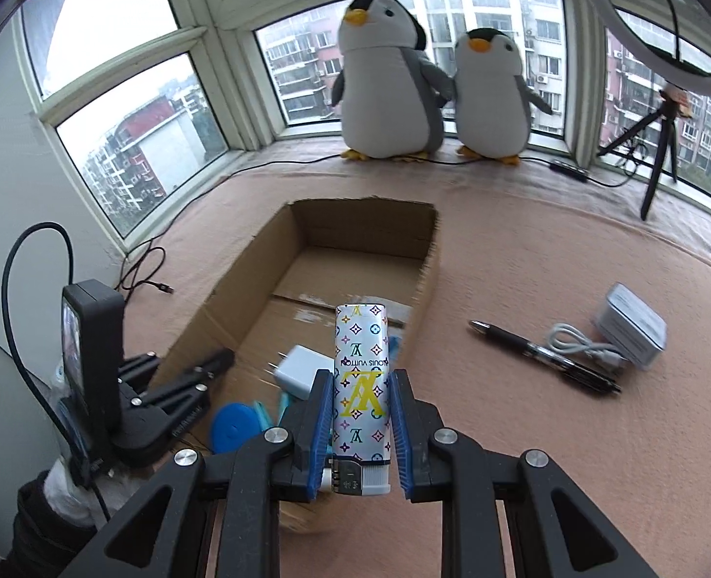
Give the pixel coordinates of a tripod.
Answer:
[664, 144]

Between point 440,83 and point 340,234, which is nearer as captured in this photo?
point 340,234

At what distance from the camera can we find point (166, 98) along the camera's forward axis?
0.481 metres

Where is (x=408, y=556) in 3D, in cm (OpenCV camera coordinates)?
(3.3, 17.0, 13.3)

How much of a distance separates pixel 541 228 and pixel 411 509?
12.31 inches

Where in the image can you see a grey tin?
(634, 325)

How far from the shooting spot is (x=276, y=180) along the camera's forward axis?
51.7 centimetres

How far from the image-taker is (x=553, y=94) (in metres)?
0.354

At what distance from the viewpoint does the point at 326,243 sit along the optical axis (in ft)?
1.100

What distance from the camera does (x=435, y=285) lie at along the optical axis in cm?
26.7

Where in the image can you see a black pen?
(544, 355)

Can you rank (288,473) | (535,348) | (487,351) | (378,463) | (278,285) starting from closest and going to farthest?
1. (288,473)
2. (378,463)
3. (535,348)
4. (487,351)
5. (278,285)

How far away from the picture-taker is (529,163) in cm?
39.8

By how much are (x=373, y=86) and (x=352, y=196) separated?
0.600 ft

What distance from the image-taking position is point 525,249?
0.280 meters

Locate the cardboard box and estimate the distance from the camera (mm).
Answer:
(359, 216), 292 mm

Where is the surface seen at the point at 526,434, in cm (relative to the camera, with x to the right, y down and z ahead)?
(12.1, 10.2, 16.9)

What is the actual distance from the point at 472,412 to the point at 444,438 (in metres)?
0.141

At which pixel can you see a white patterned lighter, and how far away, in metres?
(361, 372), 0.111 metres

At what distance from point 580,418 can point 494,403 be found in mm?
73

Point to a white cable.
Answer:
(583, 345)

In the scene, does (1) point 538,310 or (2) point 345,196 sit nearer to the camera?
(1) point 538,310

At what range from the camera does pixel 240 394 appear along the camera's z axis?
23.8 centimetres
